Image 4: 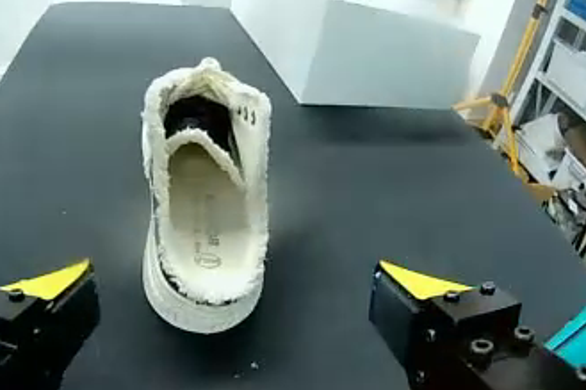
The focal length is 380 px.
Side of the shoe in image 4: left.
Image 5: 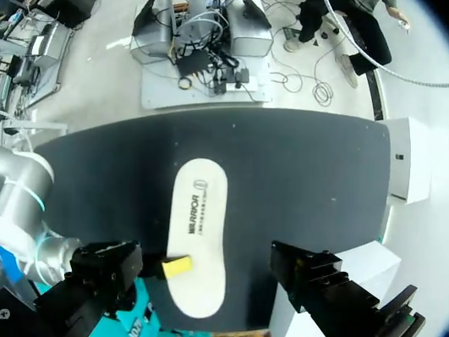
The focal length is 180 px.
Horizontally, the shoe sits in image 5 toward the right.
